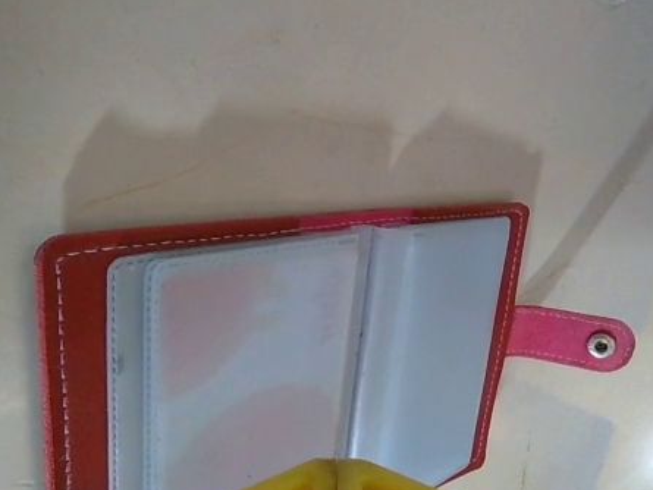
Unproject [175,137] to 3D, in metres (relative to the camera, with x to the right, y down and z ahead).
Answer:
(-0.030, -0.021, 0.115)

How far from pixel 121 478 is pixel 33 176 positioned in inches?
2.51

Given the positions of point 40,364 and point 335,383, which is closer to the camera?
point 40,364

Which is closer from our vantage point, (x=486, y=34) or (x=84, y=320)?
(x=84, y=320)

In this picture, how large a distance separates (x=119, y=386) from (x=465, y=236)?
10.9 centimetres

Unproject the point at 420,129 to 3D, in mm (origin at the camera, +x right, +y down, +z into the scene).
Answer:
(26, -32, 162)

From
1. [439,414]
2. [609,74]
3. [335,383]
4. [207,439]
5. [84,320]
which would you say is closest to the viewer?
[84,320]

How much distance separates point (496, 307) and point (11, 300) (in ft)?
0.493

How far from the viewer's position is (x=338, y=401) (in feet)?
0.511

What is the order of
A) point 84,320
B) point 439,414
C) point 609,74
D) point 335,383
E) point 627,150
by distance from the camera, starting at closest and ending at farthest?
point 84,320 → point 335,383 → point 439,414 → point 609,74 → point 627,150

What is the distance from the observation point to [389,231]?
0.154 metres

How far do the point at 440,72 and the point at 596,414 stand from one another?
24.5 centimetres

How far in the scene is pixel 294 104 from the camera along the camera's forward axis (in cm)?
13.2

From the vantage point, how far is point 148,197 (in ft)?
0.377

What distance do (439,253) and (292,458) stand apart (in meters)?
0.071

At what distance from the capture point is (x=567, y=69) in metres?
0.205

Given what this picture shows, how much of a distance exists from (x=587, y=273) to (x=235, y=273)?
194 millimetres

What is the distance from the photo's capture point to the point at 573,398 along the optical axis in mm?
290

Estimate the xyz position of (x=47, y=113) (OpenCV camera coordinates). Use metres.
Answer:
(-0.048, -0.022, 0.099)

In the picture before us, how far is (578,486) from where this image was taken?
334 mm

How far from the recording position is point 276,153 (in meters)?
0.132

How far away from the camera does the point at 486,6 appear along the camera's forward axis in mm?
168

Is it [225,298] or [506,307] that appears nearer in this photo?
[225,298]
